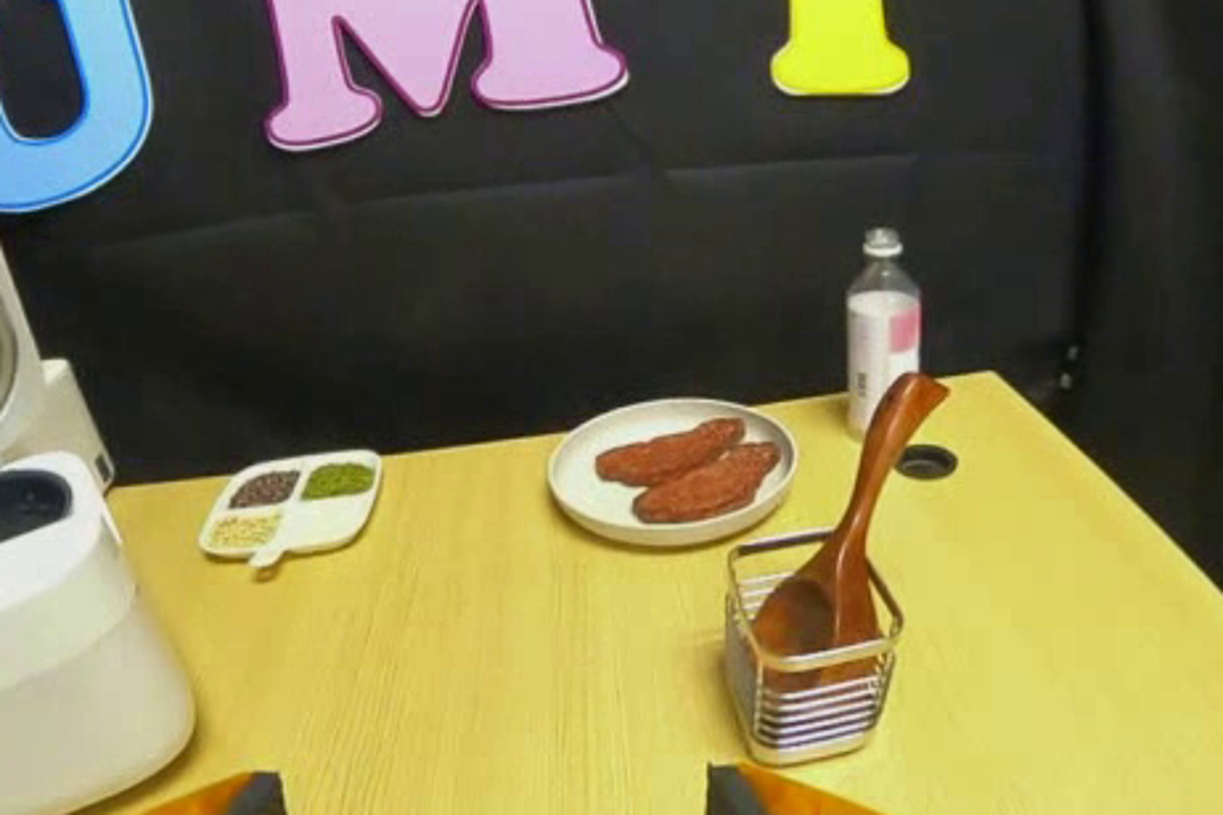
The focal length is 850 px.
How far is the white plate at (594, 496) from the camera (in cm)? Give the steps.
Physical size ~ 20.3 cm
Edges: (549, 472), (792, 472)
Size in pixels = 792 - 549 = 243 px
Distance from the camera = focal length * physical size / size in pixels = 850 * 20.3 / 243 = 71.0 cm
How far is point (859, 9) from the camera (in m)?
0.726
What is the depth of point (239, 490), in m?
0.777
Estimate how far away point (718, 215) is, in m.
0.828
